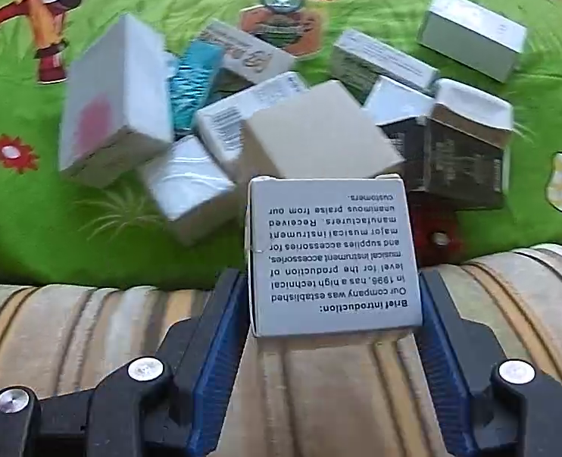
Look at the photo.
Could you check if point (467, 68) is closer to the camera than 28 inches?
A: No
B: Yes
B
How much distance separates the camera from point (248, 111)?
A: 21.5 inches
B: 10.5 inches
B
what is distance of point (338, 211) to the camera
A: 7.6 inches
B: 4.4 inches
B
